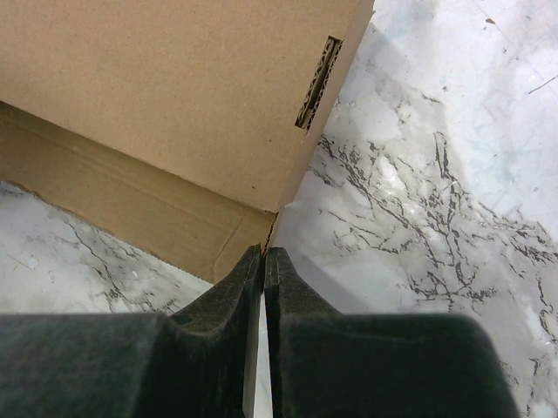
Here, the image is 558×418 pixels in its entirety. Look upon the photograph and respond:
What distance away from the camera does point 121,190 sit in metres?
0.168

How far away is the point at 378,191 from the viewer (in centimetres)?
16.1

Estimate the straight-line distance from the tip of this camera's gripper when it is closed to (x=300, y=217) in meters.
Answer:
0.029

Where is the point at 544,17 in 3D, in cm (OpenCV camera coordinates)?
(11.2, -8.2, 14.4)

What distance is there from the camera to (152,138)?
0.123 metres

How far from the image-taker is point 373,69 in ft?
0.513

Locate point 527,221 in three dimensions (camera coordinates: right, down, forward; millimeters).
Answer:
(110, 5, 152)

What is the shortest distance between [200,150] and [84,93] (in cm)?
4.9

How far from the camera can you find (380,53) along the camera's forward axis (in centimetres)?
15.5

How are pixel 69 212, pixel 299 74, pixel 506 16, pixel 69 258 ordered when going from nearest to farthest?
pixel 299 74 → pixel 506 16 → pixel 69 212 → pixel 69 258

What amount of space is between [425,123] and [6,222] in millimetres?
231

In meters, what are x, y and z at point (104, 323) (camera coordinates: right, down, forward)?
(-0.017, 0.011, 0.034)

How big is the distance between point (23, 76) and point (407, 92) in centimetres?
15.7

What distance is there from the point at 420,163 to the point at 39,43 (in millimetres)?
162

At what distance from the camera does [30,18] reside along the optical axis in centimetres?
12.6

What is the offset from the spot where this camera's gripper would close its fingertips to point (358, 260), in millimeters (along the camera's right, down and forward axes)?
(44, 6, 16)

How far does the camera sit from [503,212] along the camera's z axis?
0.153m

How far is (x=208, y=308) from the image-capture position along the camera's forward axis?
3.17 inches

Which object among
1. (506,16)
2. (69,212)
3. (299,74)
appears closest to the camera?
(299,74)

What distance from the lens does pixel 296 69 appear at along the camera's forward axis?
0.112 m

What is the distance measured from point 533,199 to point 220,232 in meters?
0.142

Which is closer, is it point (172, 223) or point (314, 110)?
point (314, 110)

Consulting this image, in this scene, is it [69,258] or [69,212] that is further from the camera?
[69,258]

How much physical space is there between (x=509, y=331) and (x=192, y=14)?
18.7 cm

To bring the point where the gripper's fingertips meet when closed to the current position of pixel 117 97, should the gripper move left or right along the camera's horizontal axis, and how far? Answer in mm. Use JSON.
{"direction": "left", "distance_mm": 52}

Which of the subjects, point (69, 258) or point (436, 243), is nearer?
point (436, 243)

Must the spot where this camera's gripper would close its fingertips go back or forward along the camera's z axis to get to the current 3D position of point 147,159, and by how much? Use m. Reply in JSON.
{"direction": "back", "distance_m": 0.024}
